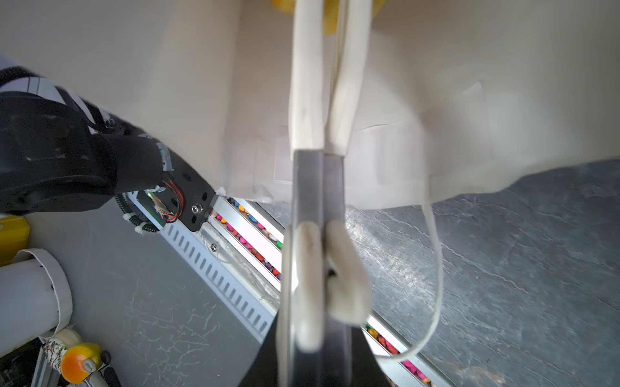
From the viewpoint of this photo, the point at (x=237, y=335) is 28.3 cm away.
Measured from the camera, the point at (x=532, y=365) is 17.8 cm away.
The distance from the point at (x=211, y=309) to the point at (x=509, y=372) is 32.4 cm.
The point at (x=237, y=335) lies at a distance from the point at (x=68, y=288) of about 38.2 cm.
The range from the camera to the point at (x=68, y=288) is 40.7 cm.
